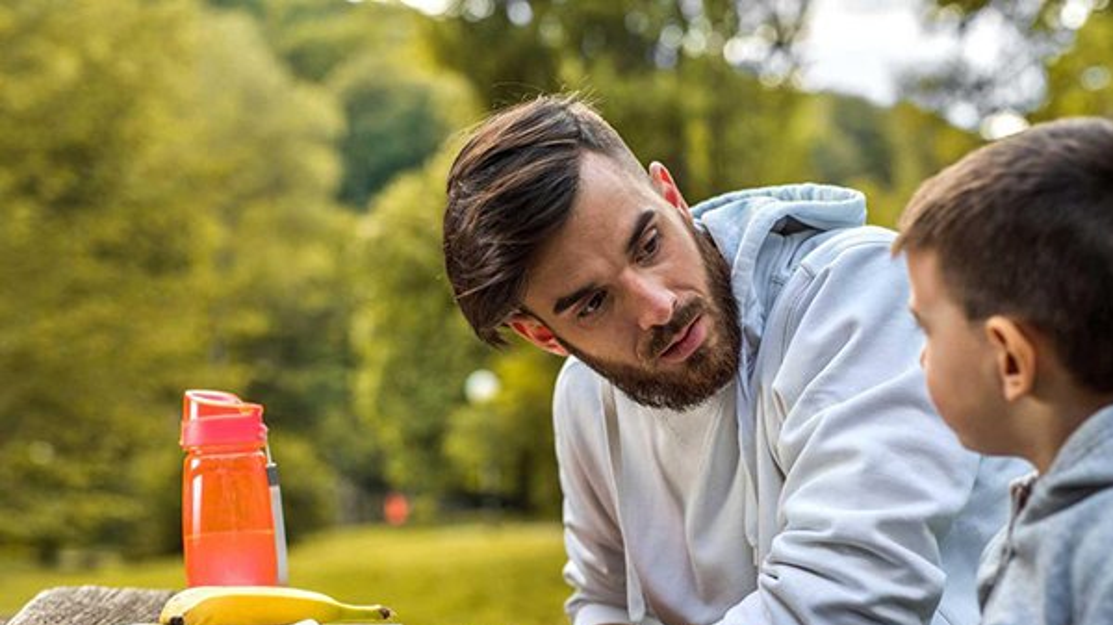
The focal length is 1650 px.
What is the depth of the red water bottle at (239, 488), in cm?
261.1
